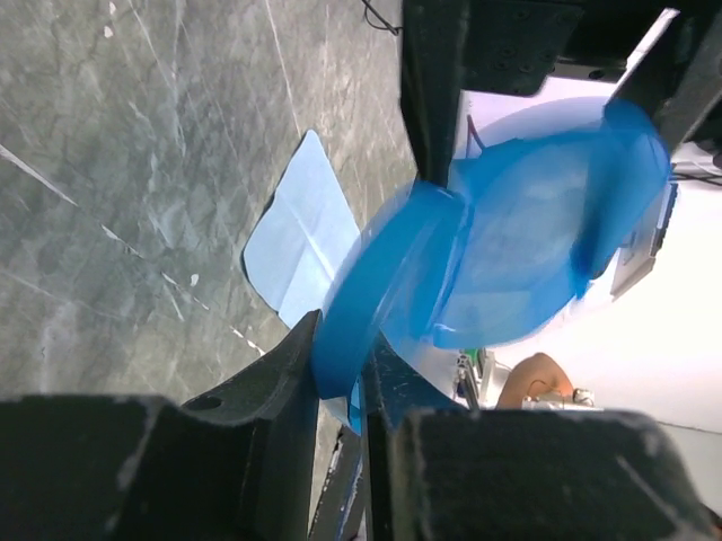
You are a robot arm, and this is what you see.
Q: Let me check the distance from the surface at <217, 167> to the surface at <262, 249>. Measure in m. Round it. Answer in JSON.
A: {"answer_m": 0.06}
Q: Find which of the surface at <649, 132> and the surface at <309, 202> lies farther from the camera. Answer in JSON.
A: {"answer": "surface at <309, 202>"}
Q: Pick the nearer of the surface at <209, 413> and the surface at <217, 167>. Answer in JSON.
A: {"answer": "surface at <209, 413>"}
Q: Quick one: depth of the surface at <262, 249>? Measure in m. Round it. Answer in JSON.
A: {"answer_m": 0.30}
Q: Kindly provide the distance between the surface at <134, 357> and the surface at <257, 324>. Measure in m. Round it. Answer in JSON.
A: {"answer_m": 0.10}
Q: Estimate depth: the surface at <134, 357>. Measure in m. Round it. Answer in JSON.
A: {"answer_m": 0.21}
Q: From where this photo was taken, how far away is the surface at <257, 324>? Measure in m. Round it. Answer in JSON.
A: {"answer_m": 0.30}
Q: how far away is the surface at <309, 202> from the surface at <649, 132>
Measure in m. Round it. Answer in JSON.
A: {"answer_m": 0.25}
